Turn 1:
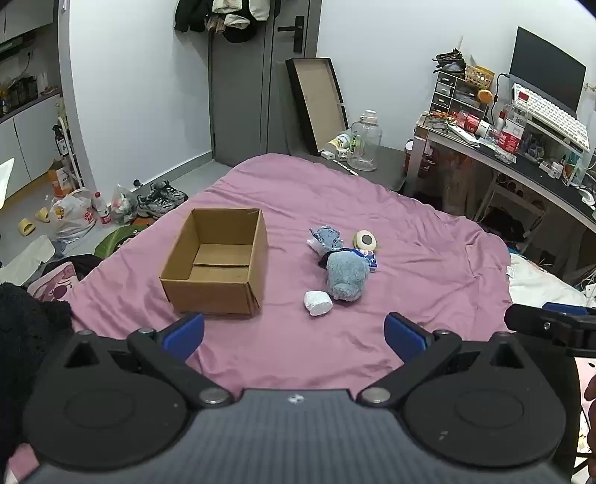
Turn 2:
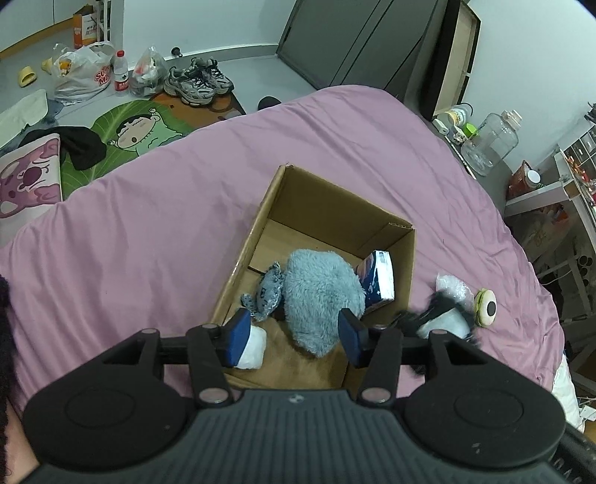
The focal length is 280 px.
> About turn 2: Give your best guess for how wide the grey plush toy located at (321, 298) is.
7.4 centimeters.
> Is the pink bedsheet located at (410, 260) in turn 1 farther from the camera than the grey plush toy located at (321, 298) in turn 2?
Yes.
